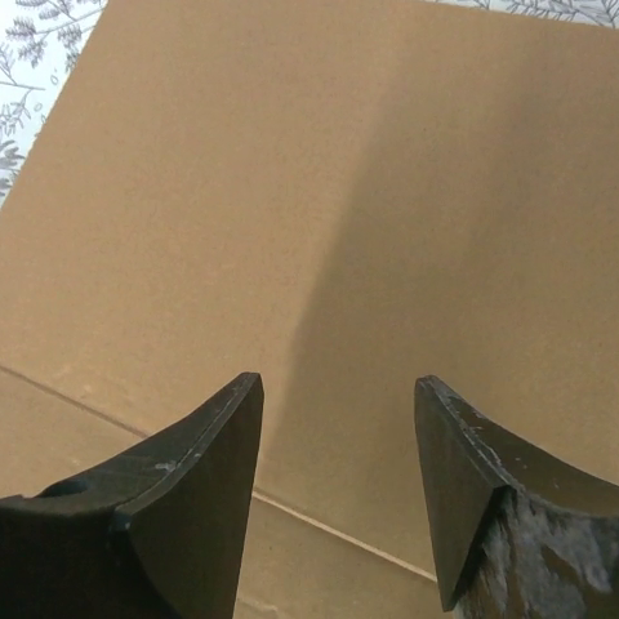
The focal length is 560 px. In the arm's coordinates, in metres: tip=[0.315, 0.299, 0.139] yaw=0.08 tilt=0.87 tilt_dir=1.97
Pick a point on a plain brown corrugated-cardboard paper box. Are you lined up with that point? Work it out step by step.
Plain brown corrugated-cardboard paper box: pixel (356, 194)
Spot straight below the gripper: (381, 363)
Gap right in the picture ≈ -0.013 m
Gap up in the picture ≈ 0.059 m
Picture right, in the arm's axes = (cos(yaw), sin(yaw)) = (cos(0.08), sin(0.08)) = (0.997, 0.080)
Picture up, in the arm's axes = (-sin(yaw), cos(yaw)) = (-0.080, 0.997)
Move = gap right * picture right + gap up * picture up = -0.013 * (0.997, 0.080) + 0.059 * (-0.080, 0.997) = (-0.018, 0.058) m
Goal = tip + move = (0.315, 0.299) + (-0.018, 0.058) = (0.297, 0.357) m
Length of the move = sqrt((-0.018)^2 + 0.058^2) = 0.061 m
Lined up (within 0.02 m)? 0.061 >= 0.02, so no
